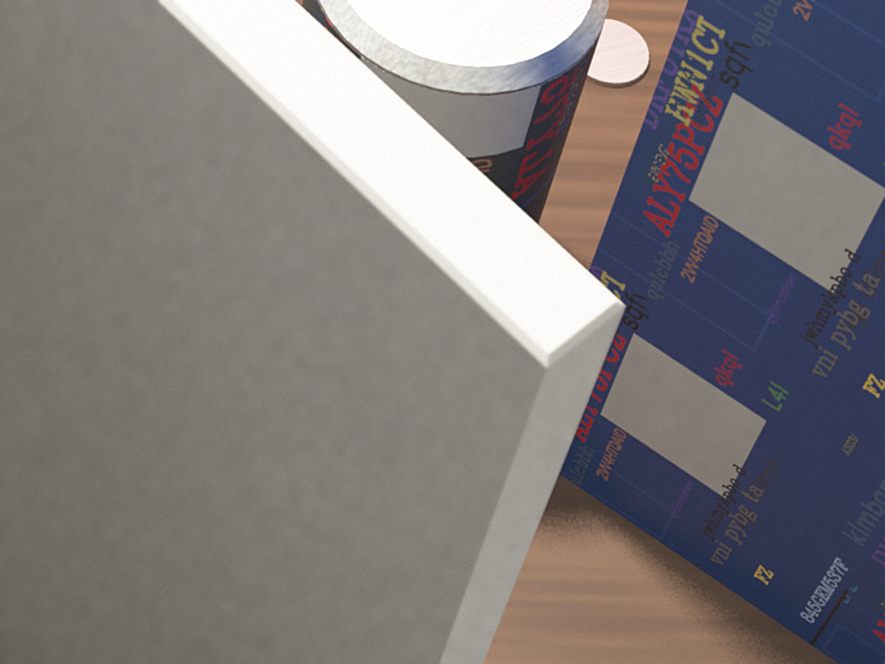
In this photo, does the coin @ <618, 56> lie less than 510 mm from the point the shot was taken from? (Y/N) N
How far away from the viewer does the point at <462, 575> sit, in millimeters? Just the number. 342
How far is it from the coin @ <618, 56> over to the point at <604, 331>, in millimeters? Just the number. 388
